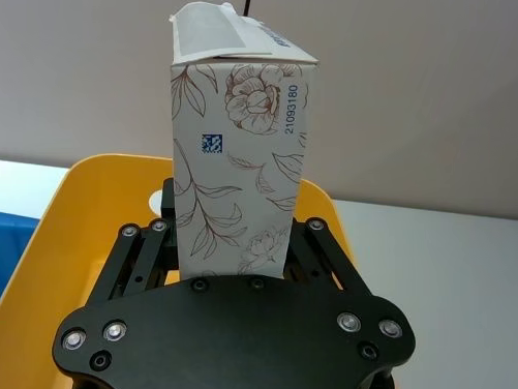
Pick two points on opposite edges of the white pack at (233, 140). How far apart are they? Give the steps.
True size ≈ 3.4 cm
Edge pixels: (173, 140), (306, 140)
Size in pixels = 306 - 173 = 133 px
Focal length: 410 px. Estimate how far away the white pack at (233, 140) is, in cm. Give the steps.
Distance from the camera = focal length × true size / size in pixels = 410 × 3.4 / 133 = 10.5 cm
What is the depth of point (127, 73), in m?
0.422
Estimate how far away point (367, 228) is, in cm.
44.7
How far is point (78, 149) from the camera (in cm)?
48.0
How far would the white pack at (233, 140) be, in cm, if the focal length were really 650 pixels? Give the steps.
Distance from the camera = focal length × true size / size in pixels = 650 × 3.4 / 133 = 16.6 cm
